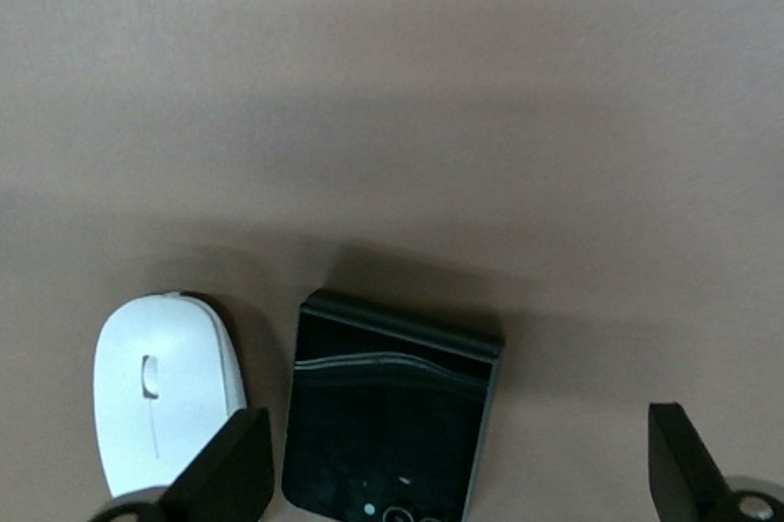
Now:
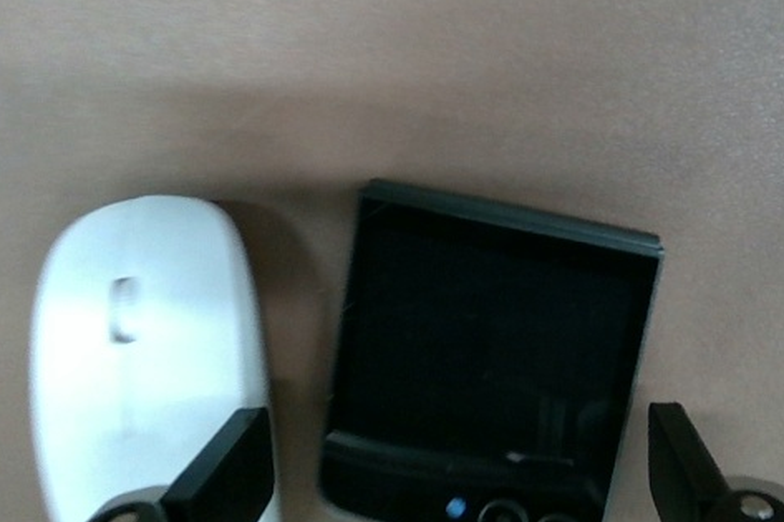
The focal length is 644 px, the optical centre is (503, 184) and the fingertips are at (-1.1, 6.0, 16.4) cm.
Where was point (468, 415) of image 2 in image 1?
[374, 453]
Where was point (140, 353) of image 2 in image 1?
[162, 405]
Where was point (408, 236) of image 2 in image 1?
[333, 337]
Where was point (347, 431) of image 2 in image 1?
[297, 459]
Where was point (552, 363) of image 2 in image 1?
[427, 424]
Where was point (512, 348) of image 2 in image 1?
[401, 413]
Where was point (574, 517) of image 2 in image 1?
[442, 520]
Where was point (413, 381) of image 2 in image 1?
[338, 430]
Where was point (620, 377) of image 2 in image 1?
[469, 435]
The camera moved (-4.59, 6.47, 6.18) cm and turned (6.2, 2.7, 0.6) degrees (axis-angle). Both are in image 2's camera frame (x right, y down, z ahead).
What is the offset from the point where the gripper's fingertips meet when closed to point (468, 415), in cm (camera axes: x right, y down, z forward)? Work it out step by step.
In image 1: (374, 453)
Lens distortion: small
With the camera's turn undone = (374, 453) rotated by (-6.2, -2.7, -0.6) degrees = (338, 544)
Parallax in x = 338 − 468 = -130 px
Pixels from centre = 338 − 503 = -165 px
Depth = (focal length × move right − pixels from centre × move ahead) / parallax = (644 × (-4.59) − (-165) × 6.18) / (-130) = (-2955.96 − (-1019.7)) / (-130) = -1936.26 / (-130) = 14.9 cm
Right of the camera = (x − centre x) × depth / focal length = (468 − 503) × 14.9 / 644 = -0.8 cm
Down from the camera = (y − centre y) × depth / focal length = (415 − 184) × 14.9 / 644 = 5.3 cm
Offset = (right, down, depth) − fingertips = (-0.8, 5.3, 14.9) − (-1.1, 6.0, 16.4) = (0.3, -0.7, -1.5) cm
Between the fingers? yes
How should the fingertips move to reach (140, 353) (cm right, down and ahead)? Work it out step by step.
In image 1: (162, 405)
Lens distortion: small
With the camera's turn undone = (162, 405) rotated by (-6.2, -2.7, -0.6) degrees = (108, 498)
Parallax in y = 498 − 353 = 145 px
Pixels from centre = 498 − 184 = 314 px
Depth = (focal length × move down − pixels from centre × move ahead) / parallax = (644 × 6.47 − 314 × 6.18) / 145 = (4166.68 − 1940.52) / 145 = 2226.16 / 145 = 15.4 cm
Right of the camera = (x − centre x) × depth / focal length = (140 − 503) × 15.4 / 644 = -8.7 cm
Down from the camera = (y − centre y) × depth / focal length = (353 − 184) × 15.4 / 644 = 4.0 cm
Offset = (right, down, depth) − fingertips = (-8.7, 4.0, 15.4) − (-1.1, 6.0, 16.4) = (-7.6, -2.0, -1.0) cm
Between the fingers? no
